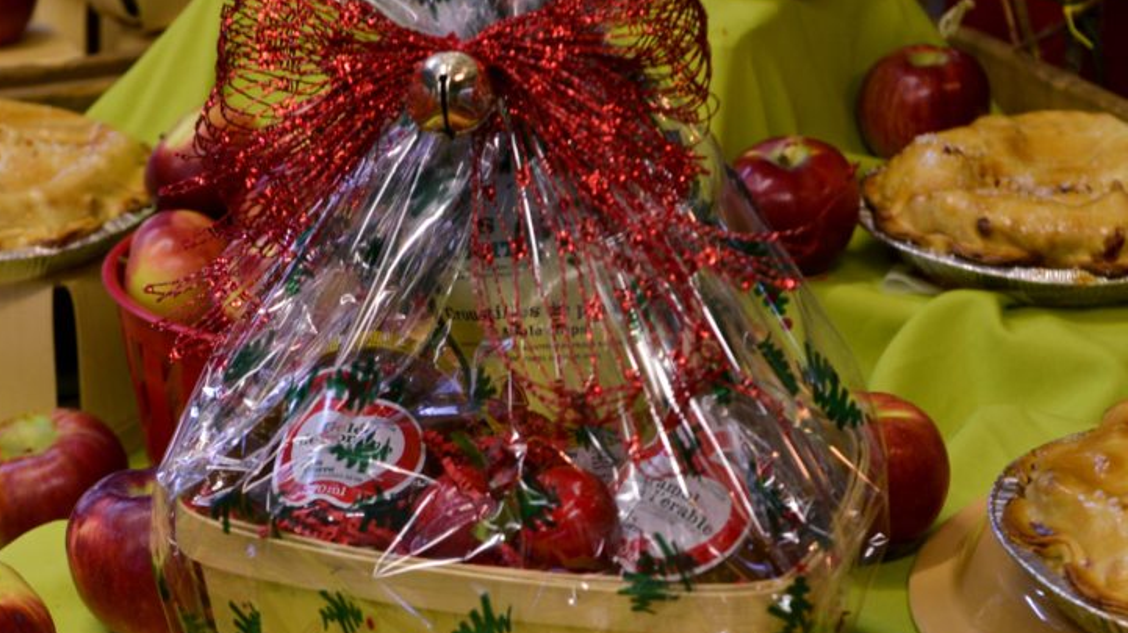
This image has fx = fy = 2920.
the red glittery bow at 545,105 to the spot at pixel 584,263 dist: 6.1 cm
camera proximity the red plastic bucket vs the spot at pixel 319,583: The spot at pixel 319,583
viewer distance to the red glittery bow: 108.6 cm
